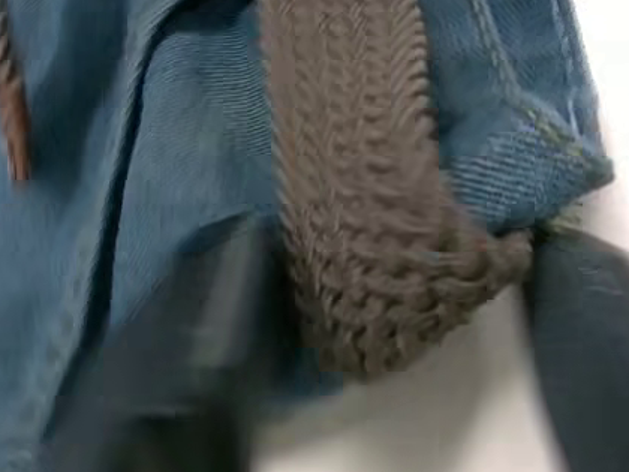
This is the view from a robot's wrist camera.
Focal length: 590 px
quick q: the spot at (602,319) under 10 centimetres from the cam?
a) No b) Yes
Answer:
b)
Let me know the depth of the spot at (122,283).
a) 9.8 centimetres b) 3.0 centimetres c) 5.4 centimetres d) 17.9 centimetres
Answer:
a)
Checking: how far is the spot at (246,120) from the spot at (602,319)?
a) 9.7 centimetres b) 14.0 centimetres c) 6.7 centimetres
Answer:
c)
Need to know if the spot at (92,108) is further from the camera than the spot at (581,170).
a) No b) Yes
Answer:
b)
Judging by depth only, is the spot at (412,74) nearer to the viewer than the spot at (246,120)?
a) No b) Yes
Answer:
b)
